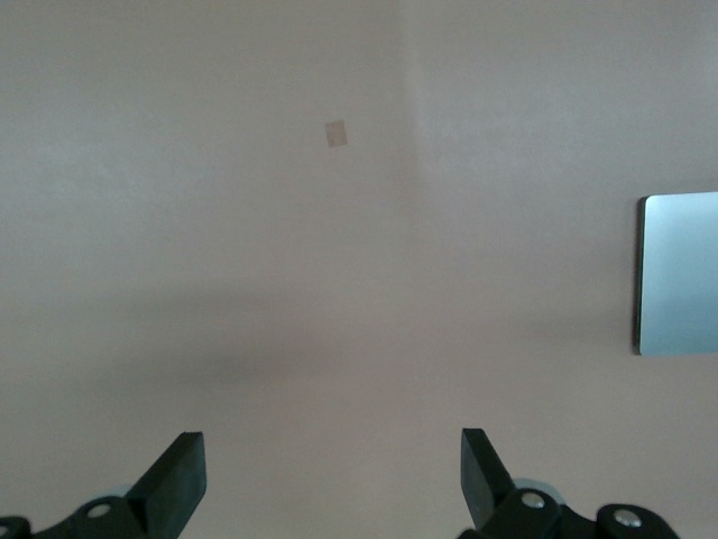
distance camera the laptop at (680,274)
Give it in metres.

Approx. 0.555 m.

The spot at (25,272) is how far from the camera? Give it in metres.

Approx. 0.560 m.

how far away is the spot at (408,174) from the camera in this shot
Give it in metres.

Approx. 0.541 m.

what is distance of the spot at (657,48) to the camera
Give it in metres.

Approx. 0.518 m.

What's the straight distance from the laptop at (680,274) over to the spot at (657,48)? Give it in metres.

Approx. 0.279 m.

